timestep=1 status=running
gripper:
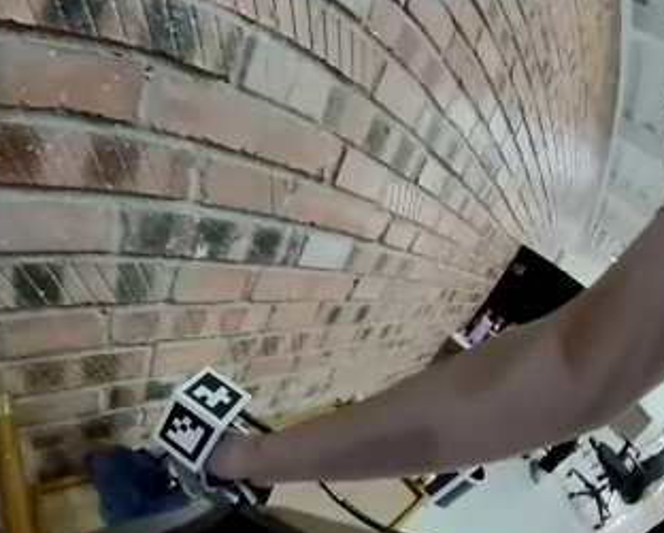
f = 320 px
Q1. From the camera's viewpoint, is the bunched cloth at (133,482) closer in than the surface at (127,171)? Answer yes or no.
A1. no

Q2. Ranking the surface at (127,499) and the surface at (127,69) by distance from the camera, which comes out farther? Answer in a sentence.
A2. Comparing the surface at (127,69) and the surface at (127,499), the more distant object is the surface at (127,499).

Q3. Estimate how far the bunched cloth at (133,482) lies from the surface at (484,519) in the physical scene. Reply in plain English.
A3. Straight-line distance, the surface at (484,519) to the bunched cloth at (133,482): 202.0 cm.

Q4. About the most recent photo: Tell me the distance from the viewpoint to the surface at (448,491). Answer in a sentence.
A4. The z-distance from the camera to the surface at (448,491) is 133.5 cm.

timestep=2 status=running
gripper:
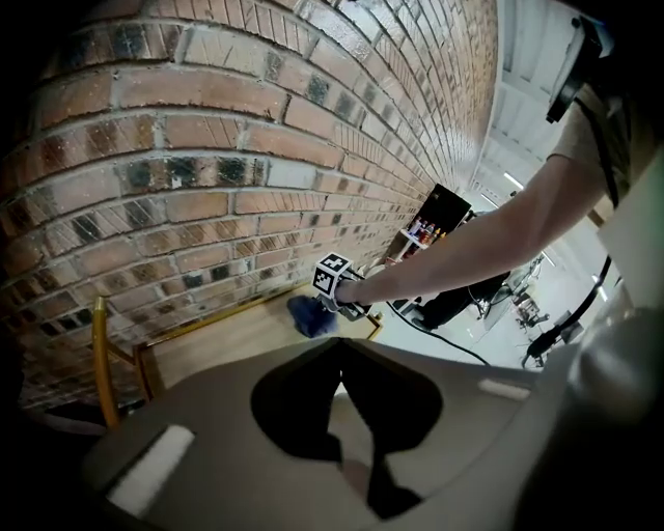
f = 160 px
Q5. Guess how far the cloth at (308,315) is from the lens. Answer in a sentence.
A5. In this image, the depth of the cloth at (308,315) is roughly 42.1 cm.

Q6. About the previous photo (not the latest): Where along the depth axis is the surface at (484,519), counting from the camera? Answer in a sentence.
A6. From where the picture was taken, the surface at (484,519) is about 149.7 cm away.

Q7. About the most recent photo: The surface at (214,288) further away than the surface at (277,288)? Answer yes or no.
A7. no

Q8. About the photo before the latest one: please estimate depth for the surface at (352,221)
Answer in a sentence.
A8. The depth of the surface at (352,221) is 50.3 cm.

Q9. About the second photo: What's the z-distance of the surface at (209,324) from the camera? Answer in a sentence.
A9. Relative to the camera, the surface at (209,324) sits at a depth of 30.3 cm.

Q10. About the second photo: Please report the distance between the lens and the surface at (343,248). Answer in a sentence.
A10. The surface at (343,248) has a depth from the camera of 72.1 cm.

